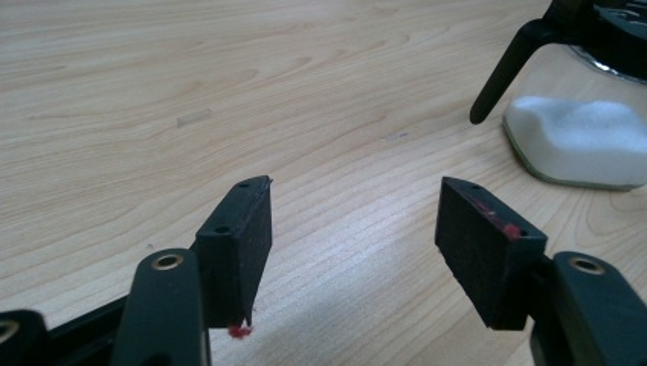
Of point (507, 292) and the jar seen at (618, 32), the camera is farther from the jar seen at (618, 32).
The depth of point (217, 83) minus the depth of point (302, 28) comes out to -8.4 cm.
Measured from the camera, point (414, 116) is 22.6 cm away.
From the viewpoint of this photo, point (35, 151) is 16.9 cm away.
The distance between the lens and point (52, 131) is 18.1 cm.
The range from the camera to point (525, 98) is 20.5 cm.
